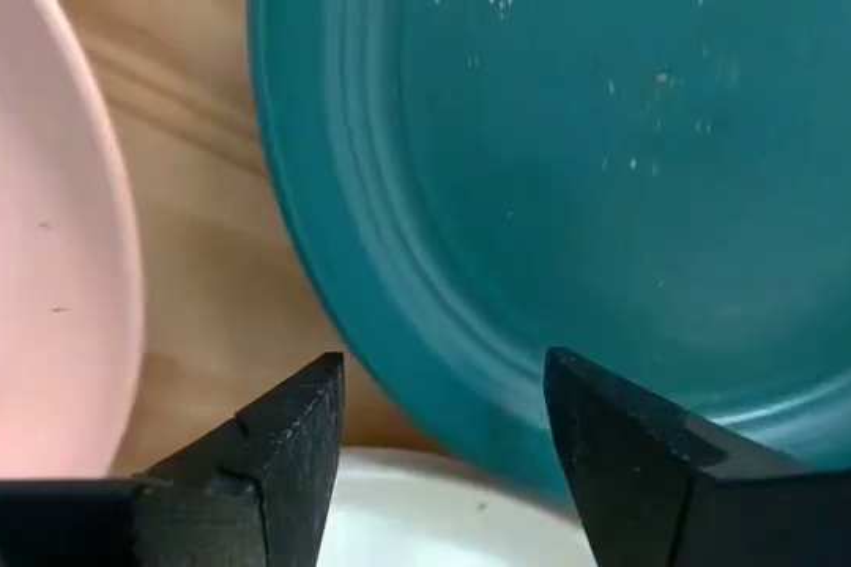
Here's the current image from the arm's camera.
What is the depth gap between the gripper fingertips and the pink plate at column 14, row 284, along the approach direction only? Give it in centimetres.
0.7 cm
How far laterally do the gripper fingers have to travel to be aligned with the pink plate? Give it in centimetres.
9.3 cm left
Does the hand have to go higher or lower in its camera image to point at the pink plate?
up
